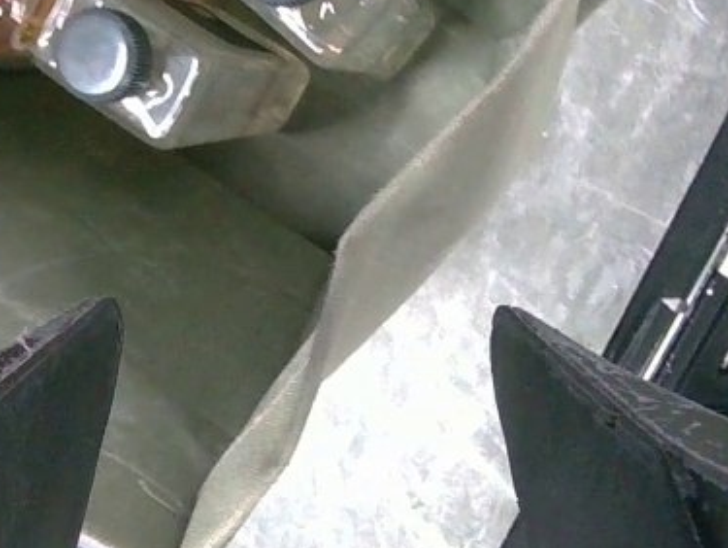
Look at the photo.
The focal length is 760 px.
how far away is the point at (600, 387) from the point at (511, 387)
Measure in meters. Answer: The point at (600, 387) lies at a distance from the point at (511, 387) of about 0.033 m.
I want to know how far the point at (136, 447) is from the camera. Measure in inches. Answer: The point at (136, 447) has a depth from the camera of 8.4 in.
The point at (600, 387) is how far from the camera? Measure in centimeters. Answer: The depth of the point at (600, 387) is 10.6 cm.
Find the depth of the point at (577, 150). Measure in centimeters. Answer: From the lens, the point at (577, 150) is about 42.4 cm away.
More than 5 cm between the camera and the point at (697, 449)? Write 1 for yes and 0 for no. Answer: 1
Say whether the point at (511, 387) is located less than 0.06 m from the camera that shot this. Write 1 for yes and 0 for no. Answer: 0
